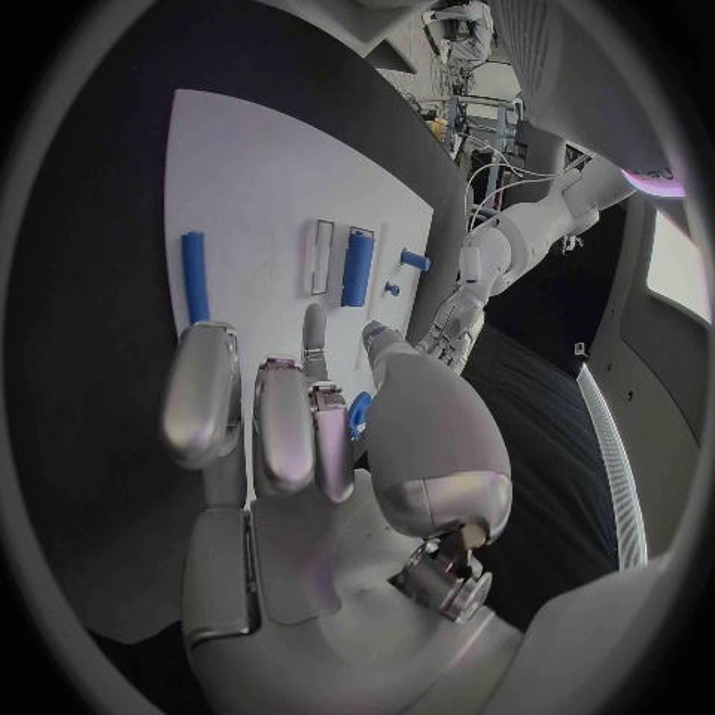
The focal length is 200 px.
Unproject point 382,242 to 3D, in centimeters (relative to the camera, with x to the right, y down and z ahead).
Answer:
(4.0, -12.0, 24.5)

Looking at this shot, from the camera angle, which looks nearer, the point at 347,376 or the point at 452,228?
the point at 347,376

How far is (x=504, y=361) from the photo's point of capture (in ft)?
5.647

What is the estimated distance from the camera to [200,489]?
0.539 feet

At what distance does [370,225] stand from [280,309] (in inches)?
5.19

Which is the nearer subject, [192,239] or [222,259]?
[192,239]

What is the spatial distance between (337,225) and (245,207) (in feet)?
0.306

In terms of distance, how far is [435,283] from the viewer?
0.474 m

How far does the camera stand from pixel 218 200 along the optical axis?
10.2 cm

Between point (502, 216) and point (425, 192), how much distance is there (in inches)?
6.26

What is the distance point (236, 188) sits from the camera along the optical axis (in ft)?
0.352

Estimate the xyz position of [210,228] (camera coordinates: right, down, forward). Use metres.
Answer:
(-0.095, -0.069, 0.106)

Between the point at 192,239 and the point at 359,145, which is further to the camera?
the point at 359,145

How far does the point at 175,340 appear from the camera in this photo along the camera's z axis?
111 millimetres

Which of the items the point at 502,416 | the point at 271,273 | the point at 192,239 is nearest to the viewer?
the point at 192,239

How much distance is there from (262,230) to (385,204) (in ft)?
0.531

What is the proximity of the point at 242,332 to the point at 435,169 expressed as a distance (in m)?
0.385

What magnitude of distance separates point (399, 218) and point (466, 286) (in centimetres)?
15.0

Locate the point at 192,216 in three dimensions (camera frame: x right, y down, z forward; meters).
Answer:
(-0.102, -0.072, 0.093)

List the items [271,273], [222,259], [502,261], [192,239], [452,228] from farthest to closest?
[452,228] → [502,261] → [271,273] → [222,259] → [192,239]

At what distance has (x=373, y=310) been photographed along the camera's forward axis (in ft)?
0.949

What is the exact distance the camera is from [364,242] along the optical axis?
0.601 ft

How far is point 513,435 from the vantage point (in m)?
1.070
